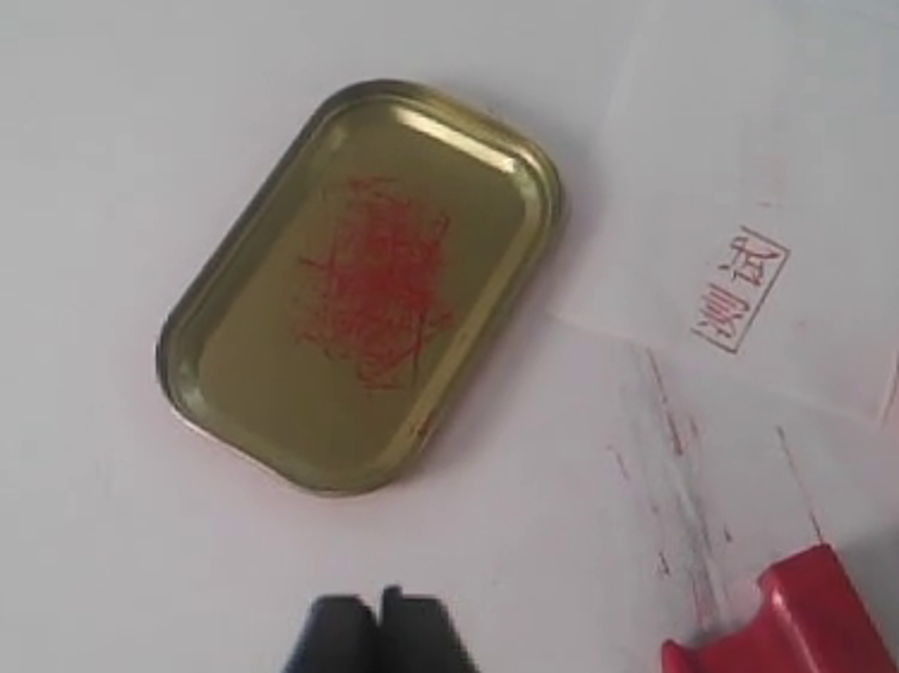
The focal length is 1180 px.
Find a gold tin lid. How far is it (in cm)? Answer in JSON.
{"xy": [320, 348], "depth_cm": 34.9}
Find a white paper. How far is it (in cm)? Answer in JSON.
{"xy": [773, 135], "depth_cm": 38.1}
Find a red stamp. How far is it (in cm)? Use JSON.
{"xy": [751, 264], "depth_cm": 36.0}
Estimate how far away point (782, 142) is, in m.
0.38
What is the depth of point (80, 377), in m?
0.35
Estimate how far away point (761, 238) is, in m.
0.36
